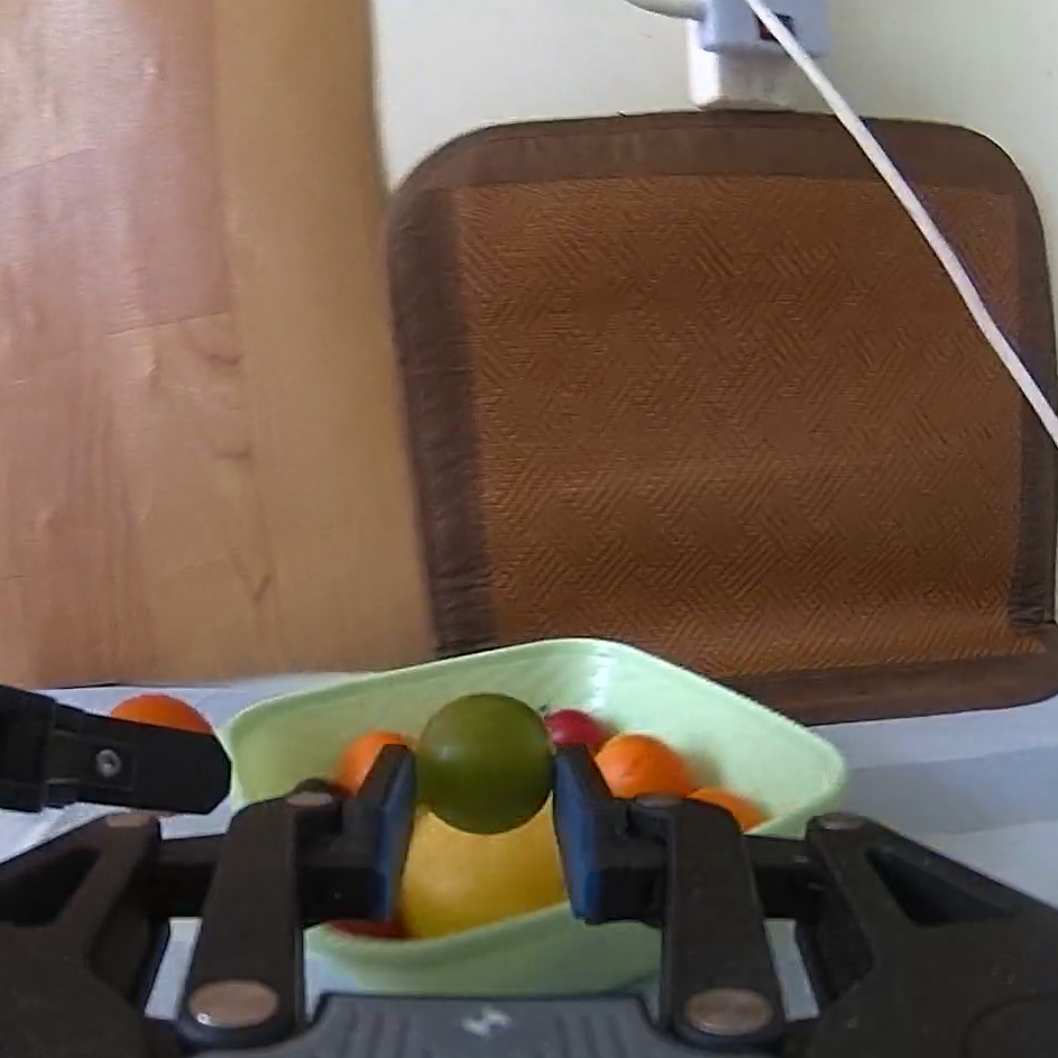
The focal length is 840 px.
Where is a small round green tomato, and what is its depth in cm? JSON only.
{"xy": [484, 750], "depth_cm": 13.9}
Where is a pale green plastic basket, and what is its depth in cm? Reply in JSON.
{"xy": [738, 745], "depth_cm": 27.8}
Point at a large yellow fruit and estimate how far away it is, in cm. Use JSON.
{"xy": [458, 882], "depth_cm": 19.8}
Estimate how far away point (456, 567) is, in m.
0.463
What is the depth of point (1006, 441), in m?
0.416
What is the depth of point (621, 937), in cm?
19.6
